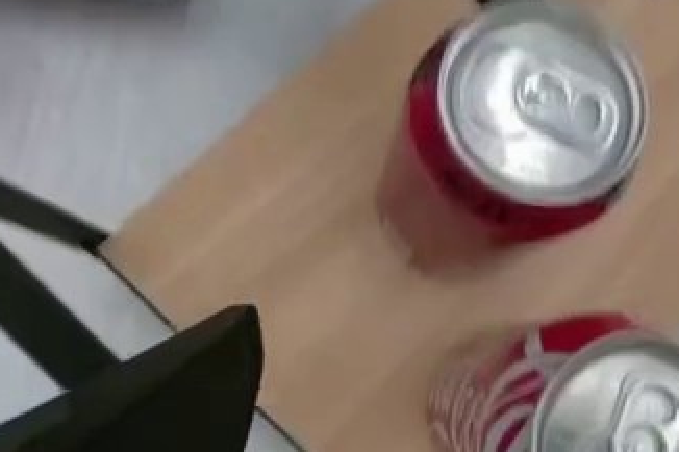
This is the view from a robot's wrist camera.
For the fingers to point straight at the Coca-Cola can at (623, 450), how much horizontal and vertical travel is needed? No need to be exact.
3 centimeters right; 5 centimeters down
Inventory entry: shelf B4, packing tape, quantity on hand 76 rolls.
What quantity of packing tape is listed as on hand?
There are 76 rolls of packing tape on hand.
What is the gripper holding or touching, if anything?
Nothing visible
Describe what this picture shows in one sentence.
Two red and silver drink cans stand on a light wooden surface, with a dark gripper finger reaching in from the lower left.
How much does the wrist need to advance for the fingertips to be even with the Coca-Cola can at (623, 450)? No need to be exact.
3 centimeters
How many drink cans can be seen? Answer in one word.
Two
